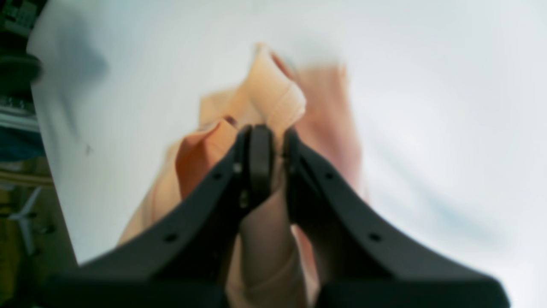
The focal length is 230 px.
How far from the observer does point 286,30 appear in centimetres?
20.2

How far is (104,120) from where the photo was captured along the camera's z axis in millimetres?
307

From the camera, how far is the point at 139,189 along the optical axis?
0.266m

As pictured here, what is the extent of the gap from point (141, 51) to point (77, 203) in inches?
8.68

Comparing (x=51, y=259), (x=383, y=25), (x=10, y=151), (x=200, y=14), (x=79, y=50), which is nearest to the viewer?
(x=383, y=25)

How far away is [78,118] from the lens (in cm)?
33.8

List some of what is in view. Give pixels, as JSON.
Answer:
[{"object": "T-shirt", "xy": [274, 96]}]

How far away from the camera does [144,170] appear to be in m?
0.265

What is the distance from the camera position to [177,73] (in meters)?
0.254

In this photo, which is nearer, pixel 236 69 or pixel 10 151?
pixel 236 69

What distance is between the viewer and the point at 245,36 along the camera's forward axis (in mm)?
220

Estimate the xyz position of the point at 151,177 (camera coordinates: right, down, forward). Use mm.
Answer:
(-136, 26, 259)

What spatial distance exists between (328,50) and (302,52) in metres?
0.021

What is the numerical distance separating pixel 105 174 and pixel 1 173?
140.1 cm

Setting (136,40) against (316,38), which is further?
(136,40)

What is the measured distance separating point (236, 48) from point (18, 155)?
95.2 centimetres

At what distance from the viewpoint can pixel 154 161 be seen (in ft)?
0.848

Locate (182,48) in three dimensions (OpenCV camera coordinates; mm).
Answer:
(-100, -115, 254)
